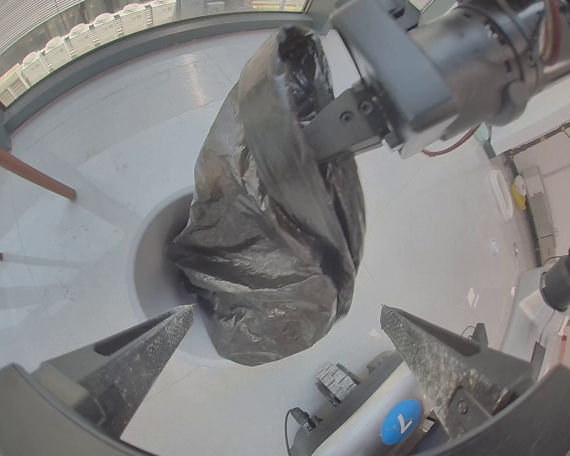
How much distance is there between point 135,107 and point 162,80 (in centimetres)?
13.1

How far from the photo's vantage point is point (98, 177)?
37.2 cm

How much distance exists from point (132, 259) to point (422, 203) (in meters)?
0.946

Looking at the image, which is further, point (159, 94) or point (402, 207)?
point (402, 207)

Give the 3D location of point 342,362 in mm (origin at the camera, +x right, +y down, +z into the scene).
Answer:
(167, 394, 507)

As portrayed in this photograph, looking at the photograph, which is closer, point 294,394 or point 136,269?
point 136,269

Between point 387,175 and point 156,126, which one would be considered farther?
point 387,175

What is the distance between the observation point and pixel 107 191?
14.90 inches

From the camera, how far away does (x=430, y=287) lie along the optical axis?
0.676 meters

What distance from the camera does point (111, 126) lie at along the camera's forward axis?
392 millimetres

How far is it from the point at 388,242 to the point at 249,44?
930 millimetres

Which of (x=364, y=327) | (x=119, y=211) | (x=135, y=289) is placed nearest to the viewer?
(x=135, y=289)

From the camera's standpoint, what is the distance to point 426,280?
672 millimetres

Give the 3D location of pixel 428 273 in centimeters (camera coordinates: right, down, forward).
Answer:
(57.1, 18.8, 68.2)

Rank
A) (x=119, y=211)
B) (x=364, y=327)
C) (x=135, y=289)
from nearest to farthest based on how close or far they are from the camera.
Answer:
(x=135, y=289) < (x=119, y=211) < (x=364, y=327)

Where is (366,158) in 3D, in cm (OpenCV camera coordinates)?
(29.6, -24.8, 66.2)

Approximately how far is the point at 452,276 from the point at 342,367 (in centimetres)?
72.7

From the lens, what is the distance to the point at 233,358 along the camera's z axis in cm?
20.5

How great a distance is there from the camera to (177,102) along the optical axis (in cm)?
46.8

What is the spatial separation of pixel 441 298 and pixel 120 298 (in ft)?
3.637

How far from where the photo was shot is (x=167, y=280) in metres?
0.263

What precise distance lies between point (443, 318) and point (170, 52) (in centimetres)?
151.5

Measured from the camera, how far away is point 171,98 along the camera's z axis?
1.523 ft
